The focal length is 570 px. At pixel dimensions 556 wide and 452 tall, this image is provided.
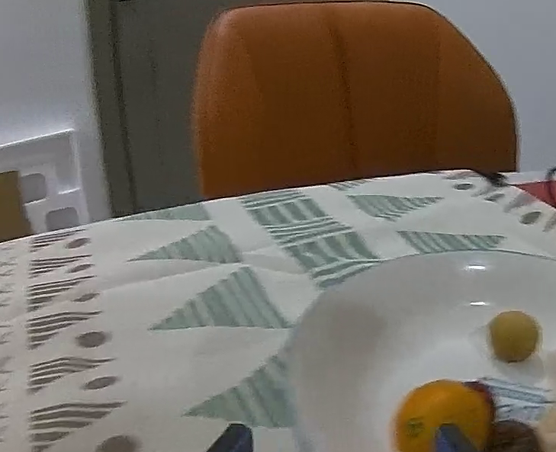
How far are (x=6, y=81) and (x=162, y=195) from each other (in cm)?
58.8

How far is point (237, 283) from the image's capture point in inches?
13.92

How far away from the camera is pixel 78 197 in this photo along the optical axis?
1.59m

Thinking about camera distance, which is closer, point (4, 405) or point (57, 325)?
point (4, 405)

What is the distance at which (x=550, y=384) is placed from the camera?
0.25 metres

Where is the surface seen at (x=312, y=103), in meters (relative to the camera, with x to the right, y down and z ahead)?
(0.043, -0.162, 0.738)

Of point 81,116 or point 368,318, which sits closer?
point 368,318

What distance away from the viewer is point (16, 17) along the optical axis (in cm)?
138.3

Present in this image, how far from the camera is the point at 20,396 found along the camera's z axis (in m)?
0.26

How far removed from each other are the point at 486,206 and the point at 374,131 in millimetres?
365

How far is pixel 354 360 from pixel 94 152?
1475 millimetres

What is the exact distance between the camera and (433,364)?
268 millimetres

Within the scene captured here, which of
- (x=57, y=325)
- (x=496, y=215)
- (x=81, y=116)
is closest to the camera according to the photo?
(x=57, y=325)

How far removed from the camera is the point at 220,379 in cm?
27.2

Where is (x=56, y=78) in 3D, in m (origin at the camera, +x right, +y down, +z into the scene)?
(-0.628, -0.425, 1.481)

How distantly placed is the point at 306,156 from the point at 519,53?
0.70 metres

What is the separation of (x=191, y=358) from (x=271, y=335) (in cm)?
4.6

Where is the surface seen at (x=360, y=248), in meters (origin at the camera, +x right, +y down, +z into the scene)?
(0.057, 0.015, 0.389)

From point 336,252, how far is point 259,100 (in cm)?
35.0

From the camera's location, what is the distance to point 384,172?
797 mm

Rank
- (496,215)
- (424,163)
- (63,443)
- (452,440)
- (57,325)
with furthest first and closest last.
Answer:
1. (424,163)
2. (496,215)
3. (57,325)
4. (63,443)
5. (452,440)

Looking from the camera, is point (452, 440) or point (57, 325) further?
point (57, 325)

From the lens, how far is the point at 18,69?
143.8cm
